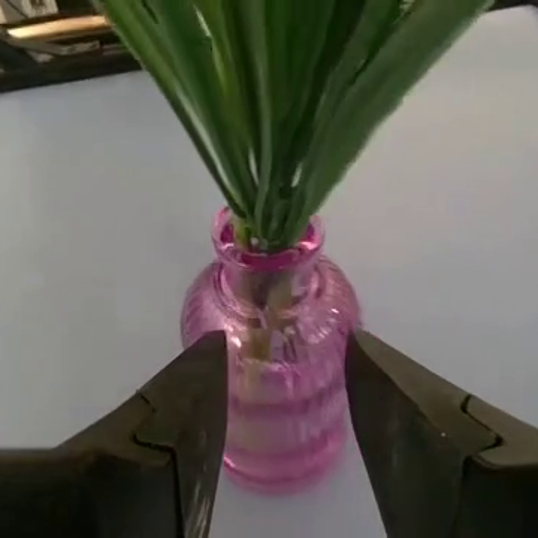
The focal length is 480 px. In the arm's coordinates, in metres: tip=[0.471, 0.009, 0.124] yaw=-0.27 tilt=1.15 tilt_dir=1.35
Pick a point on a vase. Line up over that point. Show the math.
Vase: at (277, 298)
Going straight down, the gripper lands at: (298, 530)
Offset right in the picture ≈ -0.001 m
Offset up in the picture ≈ 0.016 m
Picture right, in the arm's axes = (cos(yaw), sin(yaw)) = (cos(-0.27), sin(-0.27)) = (0.964, -0.267)
Picture up, in the arm's axes = (-sin(yaw), cos(yaw)) = (0.267, 0.964)
Move = offset right × picture right + offset up × picture up = -0.001 × (0.964, -0.267) + 0.016 × (0.267, 0.964) = (0.003, 0.016) m
Target = tip + move = (0.471, 0.009) + (0.003, 0.016) = (0.474, 0.025) m
Length of the move = √(0.003² + 0.016²) = 0.016 m
Lined up to begin with (within 0.02 m)? 0.016 < 0.02, so yes
